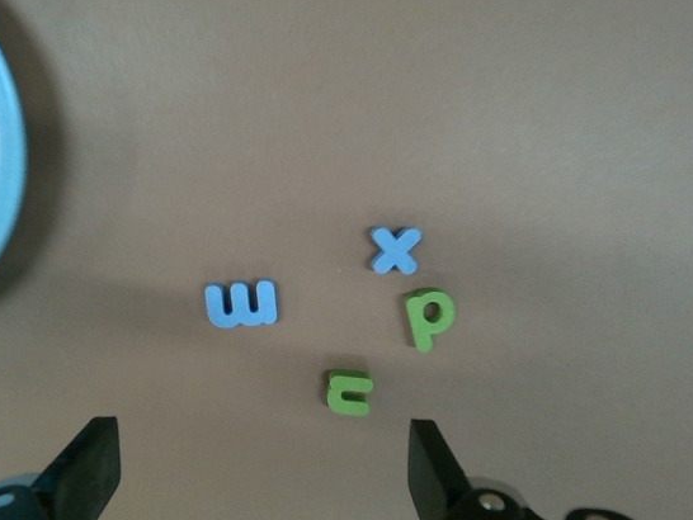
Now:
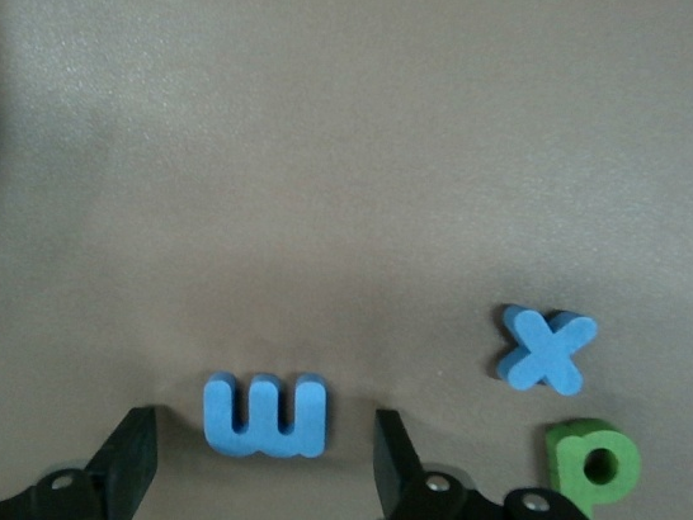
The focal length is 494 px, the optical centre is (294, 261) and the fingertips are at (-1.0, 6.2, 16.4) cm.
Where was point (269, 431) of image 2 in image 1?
[244, 312]
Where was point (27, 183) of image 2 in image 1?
[90, 186]
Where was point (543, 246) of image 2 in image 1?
[388, 191]
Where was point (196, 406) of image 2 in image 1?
[201, 302]
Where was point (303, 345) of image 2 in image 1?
[259, 262]
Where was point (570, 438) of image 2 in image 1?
[413, 298]
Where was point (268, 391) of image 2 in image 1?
[241, 289]
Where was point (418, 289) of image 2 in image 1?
[320, 223]
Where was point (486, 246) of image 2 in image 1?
[356, 194]
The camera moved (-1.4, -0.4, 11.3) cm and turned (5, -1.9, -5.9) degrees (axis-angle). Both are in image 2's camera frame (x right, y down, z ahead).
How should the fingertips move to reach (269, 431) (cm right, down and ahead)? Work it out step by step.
In image 1: (244, 312)
Lens distortion: small
With the camera's turn undone = (244, 312) rotated by (-5, 1.9, 5.9) degrees = (253, 351)
Shift in y = 351 - 431 = -80 px
Pixels from centre = 351 - 261 = 90 px
Depth = (focal length * move down - pixels from centre * move ahead) / shift = (494 * (-0.4) - 90 * 11.3) / (-80) = (-197.6 - 1017) / (-80) = -1214.6 / (-80) = 15.2 cm
Right of the camera = (x - centre x) * depth / focal length = (269 - 294) * 15.2 / 494 = -0.8 cm
Down from the camera = (y - centre y) * depth / focal length = (431 - 261) * 15.2 / 494 = 5.2 cm
From the fingertips = (right, down, depth) - fingertips = (-0.8, 5.2, 15.2) - (-1.0, 6.2, 16.4) = (0.2, -1.0, -1.2) cm
Between the fingers? maybe
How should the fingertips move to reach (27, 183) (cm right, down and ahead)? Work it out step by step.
In image 1: (90, 186)
Lens distortion: small
With the camera's turn undone = (90, 186) rotated by (-5, 1.9, 5.9) degrees = (117, 211)
Shift in x = 117 - 27 = 90 px
Pixels from centre = 117 - 294 = -177 px
Depth = (focal length * move right - pixels from centre * move ahead) / shift = (494 * (-1.4) - (-177) * 11.3) / 90 = (-691.6 - (-2000.1)) / 90 = 1308.5 / 90 = 14.5 cm
Right of the camera = (x - centre x) * depth / focal length = (27 - 294) * 14.5 / 494 = -7.8 cm
Down from the camera = (y - centre y) * depth / focal length = (183 - 261) * 14.5 / 494 = -2.3 cm
From the fingertips = (right, down, depth) - fingertips = (-7.8, -2.3, 14.5) - (-1.0, 6.2, 16.4) = (-6.8, -8.5, -1.9) cm
Between the fingers? no
